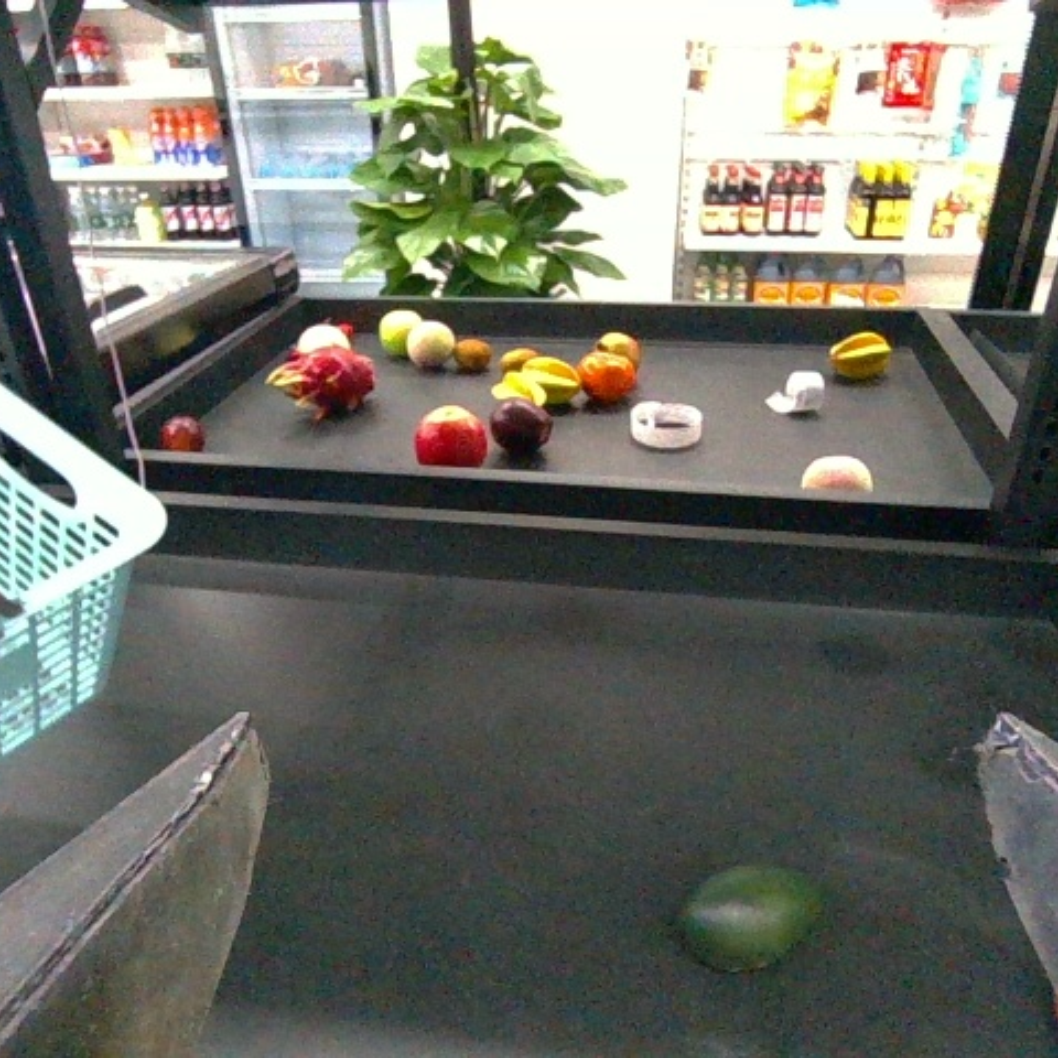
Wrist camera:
Does the dark green fruit have a width larger than 4 centimeters?
Yep.
What would a ruler say the dark green fruit is, lengthwise?
8.6 centimeters.
What's the distance from my viewpoint to the dark green fruit?
53.0 centimeters.
